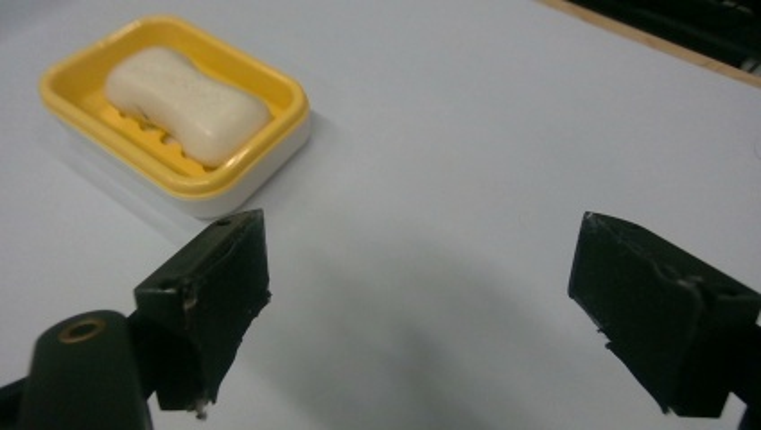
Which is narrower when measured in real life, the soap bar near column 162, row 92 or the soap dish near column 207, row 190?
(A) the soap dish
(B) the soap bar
B
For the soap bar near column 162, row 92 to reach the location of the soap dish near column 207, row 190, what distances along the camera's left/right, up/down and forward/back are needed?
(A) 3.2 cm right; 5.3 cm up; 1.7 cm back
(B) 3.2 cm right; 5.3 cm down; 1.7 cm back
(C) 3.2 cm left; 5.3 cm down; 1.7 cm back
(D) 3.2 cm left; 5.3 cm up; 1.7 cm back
B
